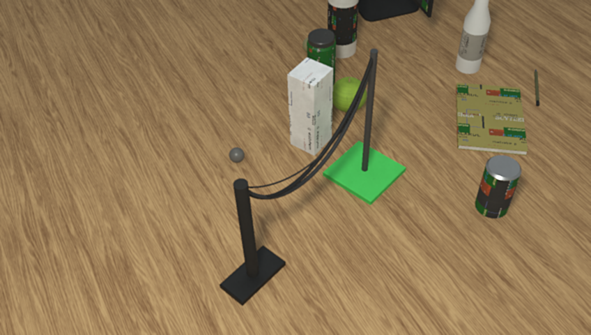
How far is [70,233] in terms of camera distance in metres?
1.242

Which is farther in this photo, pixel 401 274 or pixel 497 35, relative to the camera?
pixel 497 35

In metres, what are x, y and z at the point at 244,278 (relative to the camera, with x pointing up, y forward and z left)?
(-0.205, 1.141, 0.095)

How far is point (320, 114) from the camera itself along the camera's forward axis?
1.306 m

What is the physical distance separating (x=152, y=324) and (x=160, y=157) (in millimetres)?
416

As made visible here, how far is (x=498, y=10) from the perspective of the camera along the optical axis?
1743mm

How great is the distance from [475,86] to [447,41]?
205 millimetres

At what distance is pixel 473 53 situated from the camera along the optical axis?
1.507 m

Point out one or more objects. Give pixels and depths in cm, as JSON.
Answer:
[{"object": "book", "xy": [490, 118], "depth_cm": 142.0}, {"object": "can", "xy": [497, 186], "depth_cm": 116.7}, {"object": "box", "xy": [310, 105], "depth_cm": 127.1}, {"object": "pen", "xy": [536, 88], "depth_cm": 149.6}]

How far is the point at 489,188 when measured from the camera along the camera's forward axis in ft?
3.880

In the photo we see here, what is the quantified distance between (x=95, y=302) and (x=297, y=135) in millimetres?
539

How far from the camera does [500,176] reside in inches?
45.39

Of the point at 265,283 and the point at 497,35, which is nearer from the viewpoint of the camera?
the point at 265,283

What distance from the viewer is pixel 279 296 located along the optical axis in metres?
1.130

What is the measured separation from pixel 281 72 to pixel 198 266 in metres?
0.604

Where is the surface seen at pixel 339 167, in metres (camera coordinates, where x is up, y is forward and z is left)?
(0.001, 1.326, -0.095)

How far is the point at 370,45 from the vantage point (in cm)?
164.5

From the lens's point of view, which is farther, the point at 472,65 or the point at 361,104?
the point at 472,65
